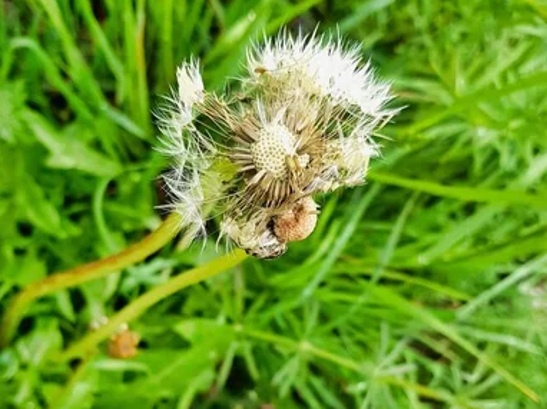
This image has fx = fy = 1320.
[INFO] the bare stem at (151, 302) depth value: 260 mm
